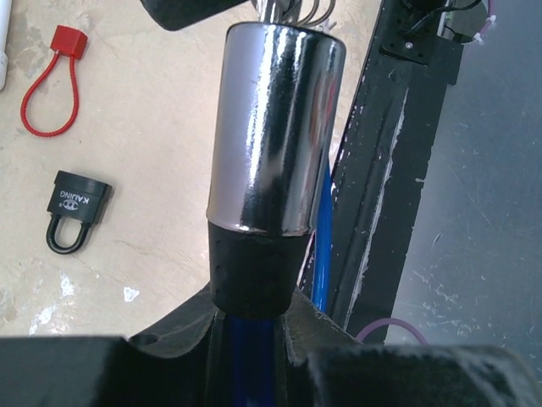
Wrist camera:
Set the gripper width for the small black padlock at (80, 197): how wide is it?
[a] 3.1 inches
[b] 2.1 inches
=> [b]
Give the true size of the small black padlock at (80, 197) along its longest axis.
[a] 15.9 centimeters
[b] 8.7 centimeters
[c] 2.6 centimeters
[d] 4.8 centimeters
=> [b]
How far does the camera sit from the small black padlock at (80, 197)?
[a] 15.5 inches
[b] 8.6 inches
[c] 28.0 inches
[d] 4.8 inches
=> [a]
